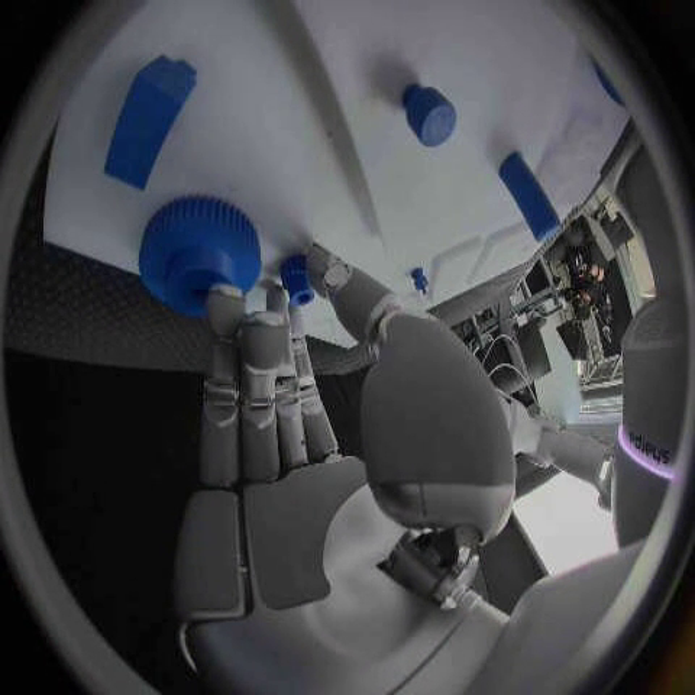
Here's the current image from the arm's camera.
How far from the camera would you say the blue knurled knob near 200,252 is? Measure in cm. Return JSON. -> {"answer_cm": 6.3}
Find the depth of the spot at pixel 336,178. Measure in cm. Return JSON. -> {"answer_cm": 7.5}
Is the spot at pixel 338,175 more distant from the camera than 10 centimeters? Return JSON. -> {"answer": false}
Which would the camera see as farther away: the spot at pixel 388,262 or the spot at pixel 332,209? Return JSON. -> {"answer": "spot at pixel 388,262"}
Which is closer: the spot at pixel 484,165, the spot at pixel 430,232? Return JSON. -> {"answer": "spot at pixel 484,165"}
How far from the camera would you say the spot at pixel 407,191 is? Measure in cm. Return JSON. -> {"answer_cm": 7.9}
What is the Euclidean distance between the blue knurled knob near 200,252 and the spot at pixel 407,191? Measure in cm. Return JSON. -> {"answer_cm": 9.4}
